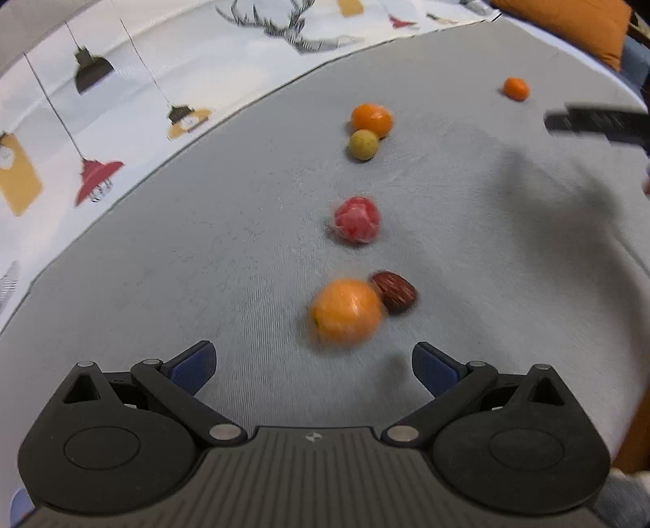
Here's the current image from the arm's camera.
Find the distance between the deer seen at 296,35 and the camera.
0.382 metres
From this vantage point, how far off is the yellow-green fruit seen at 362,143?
0.236 metres
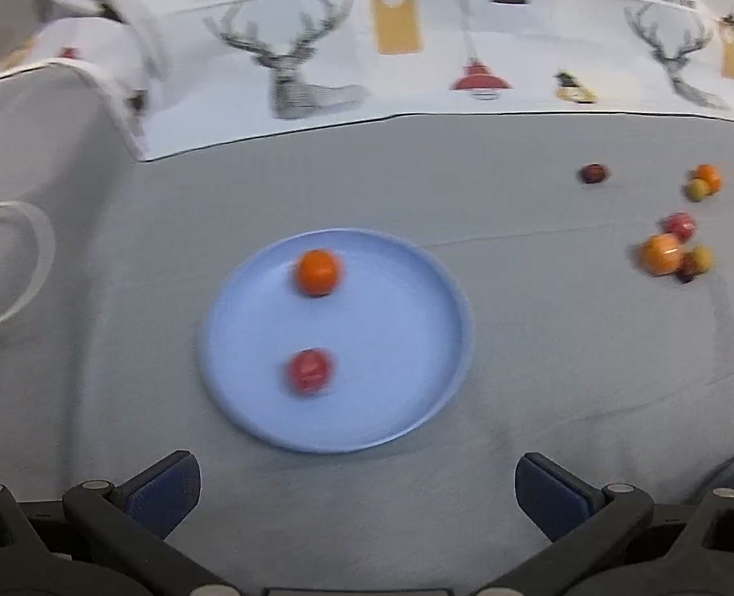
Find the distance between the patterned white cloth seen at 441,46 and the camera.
0.603 metres
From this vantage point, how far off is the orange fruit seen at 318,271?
0.389 metres
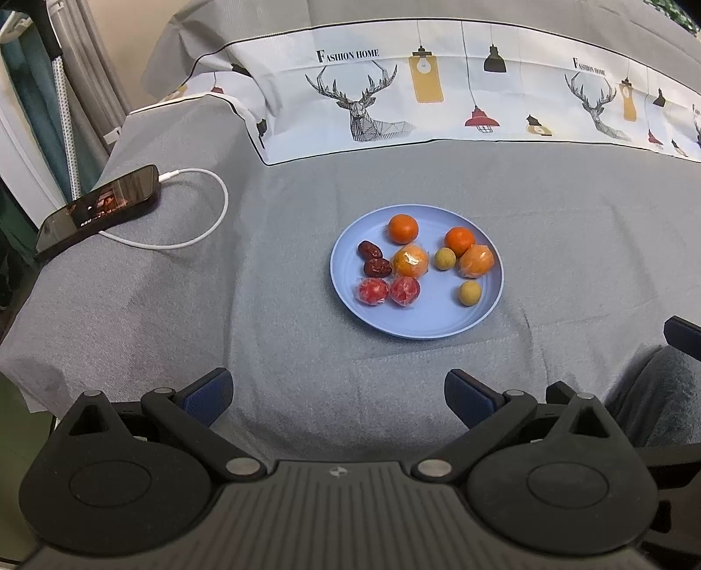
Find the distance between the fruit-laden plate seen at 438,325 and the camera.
0.332 metres
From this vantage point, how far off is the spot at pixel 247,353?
0.341 metres
